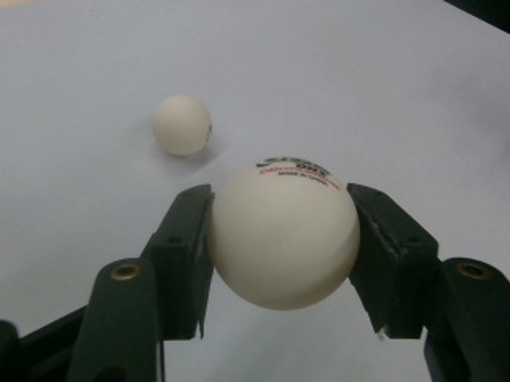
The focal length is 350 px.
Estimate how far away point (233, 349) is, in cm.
17.7
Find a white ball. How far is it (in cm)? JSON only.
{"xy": [284, 231], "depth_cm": 7.0}
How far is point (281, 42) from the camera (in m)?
0.343
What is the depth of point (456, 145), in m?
0.294
